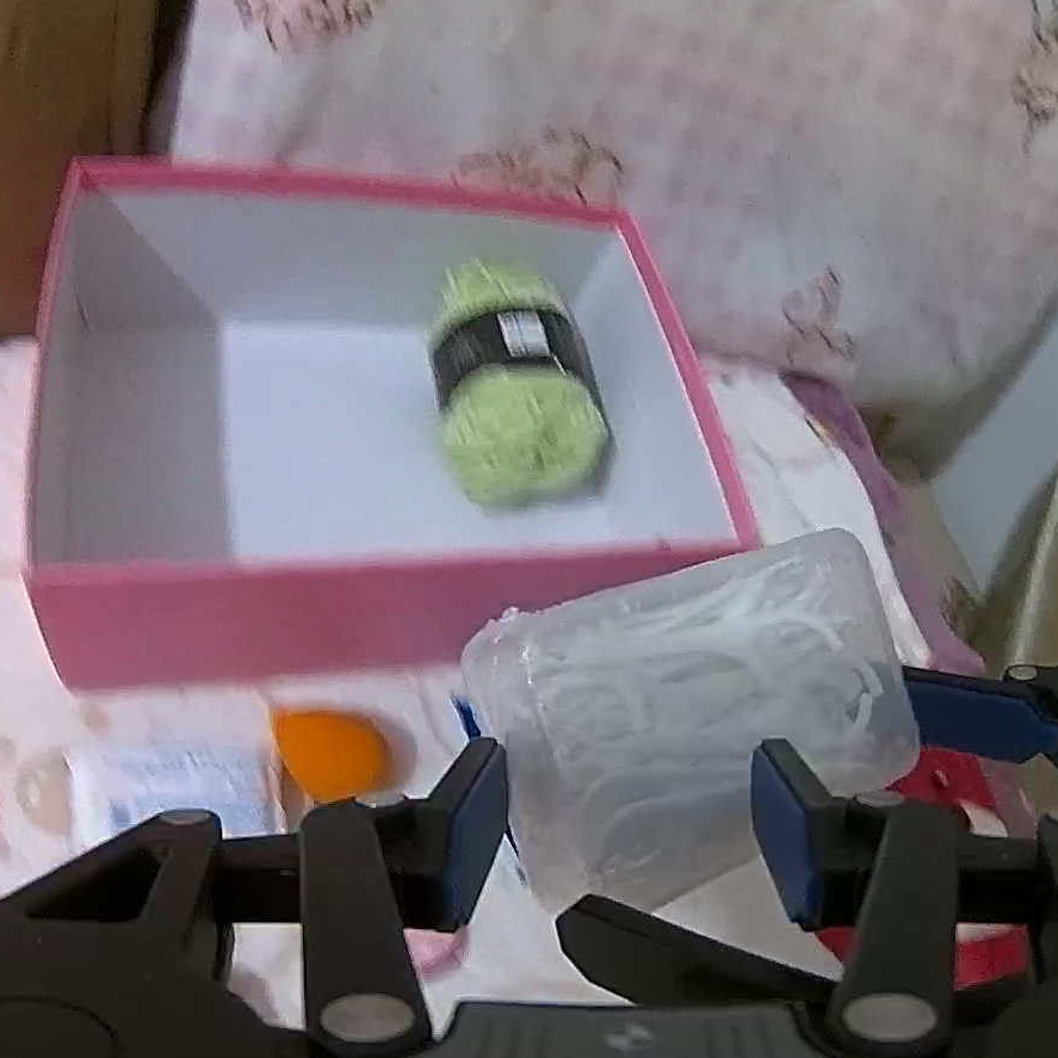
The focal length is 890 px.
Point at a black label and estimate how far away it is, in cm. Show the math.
Location: (497, 341)
Opposite edges: (432, 361), (586, 354)
Size in the image = √((586 − 432)² + (361 − 354)²) = 154 px
Physical size ≈ 7.6 cm
Distance = focal length × physical size ÷ size in the image = 890 × 7.6 ÷ 154 = 43.9 cm
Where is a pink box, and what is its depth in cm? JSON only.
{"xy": [246, 502], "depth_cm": 38.9}
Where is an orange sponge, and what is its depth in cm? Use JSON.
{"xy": [332, 755], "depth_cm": 32.5}
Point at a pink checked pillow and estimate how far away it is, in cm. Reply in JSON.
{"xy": [862, 93], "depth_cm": 42.9}
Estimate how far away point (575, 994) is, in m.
0.34
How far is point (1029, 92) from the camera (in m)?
0.45
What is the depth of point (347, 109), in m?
0.36
